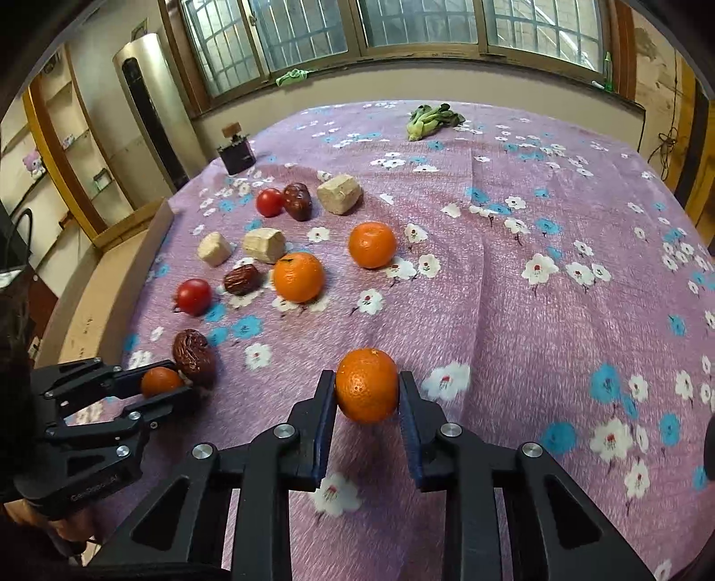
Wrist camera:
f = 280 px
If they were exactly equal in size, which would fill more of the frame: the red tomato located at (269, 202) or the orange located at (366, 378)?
the orange

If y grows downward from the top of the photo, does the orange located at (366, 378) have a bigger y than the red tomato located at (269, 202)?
yes

